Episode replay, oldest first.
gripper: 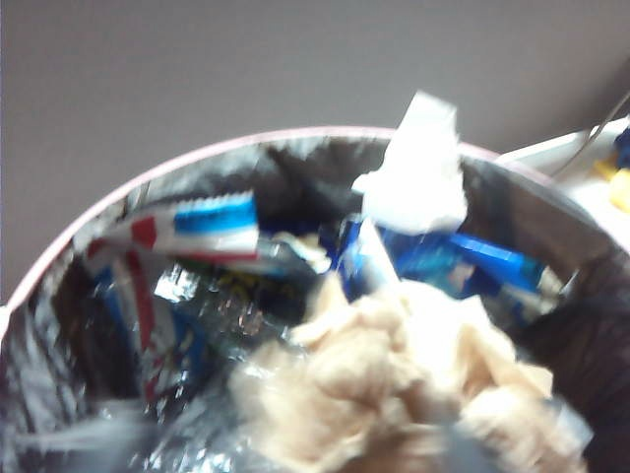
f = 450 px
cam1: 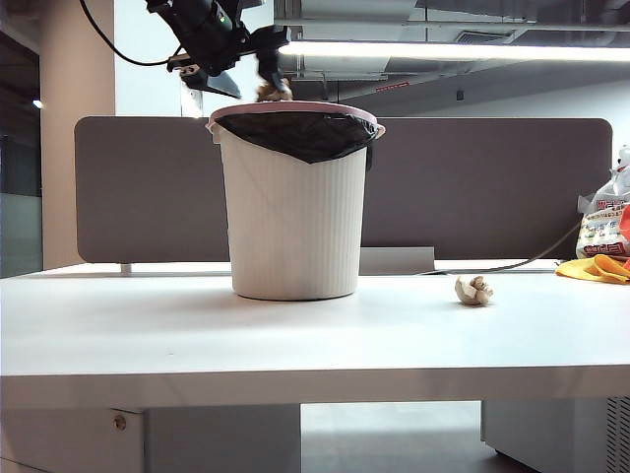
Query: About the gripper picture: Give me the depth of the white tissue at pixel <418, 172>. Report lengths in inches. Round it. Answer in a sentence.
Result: The white tissue at pixel <418, 172> lies at roughly 9 inches from the camera.
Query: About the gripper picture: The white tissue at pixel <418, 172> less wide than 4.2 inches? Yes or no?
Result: Yes.
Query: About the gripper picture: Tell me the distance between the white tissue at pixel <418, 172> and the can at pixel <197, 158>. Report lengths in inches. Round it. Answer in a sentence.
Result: Between the white tissue at pixel <418, 172> and the can at pixel <197, 158>, the distance is 5 inches.
